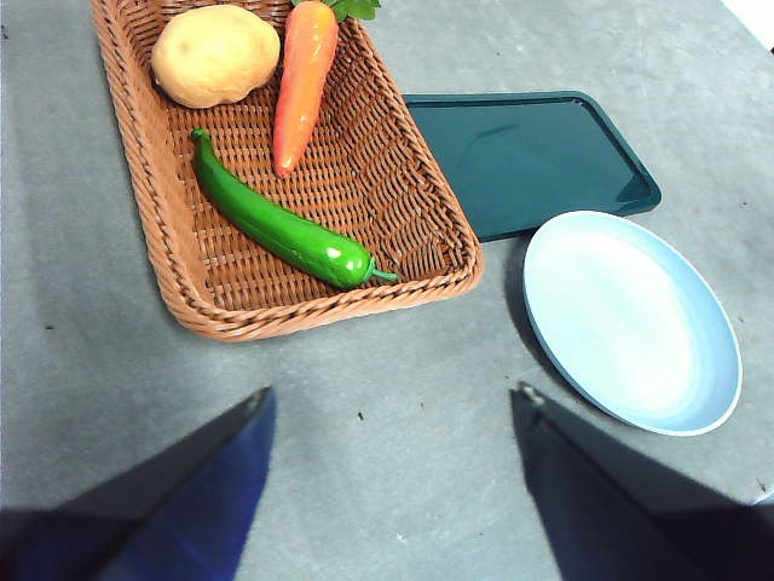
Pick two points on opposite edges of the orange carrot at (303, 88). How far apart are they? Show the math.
True size ≈ 3.1 cm
Edge pixels: (280, 86), (322, 91)
Size in the image = √((322 - 280)² + (91 - 86)²) = 42 px
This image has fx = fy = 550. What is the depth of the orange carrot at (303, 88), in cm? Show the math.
Distance from the camera = focal length · true size / size in the image = 550 · 3.1 / 42 = 40.6 cm
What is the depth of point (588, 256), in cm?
47.0
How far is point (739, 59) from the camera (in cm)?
80.4
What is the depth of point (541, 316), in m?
0.416
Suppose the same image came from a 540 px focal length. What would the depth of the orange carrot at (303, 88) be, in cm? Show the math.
Distance from the camera = focal length · true size / size in the image = 540 · 3.1 / 42 = 39.9 cm
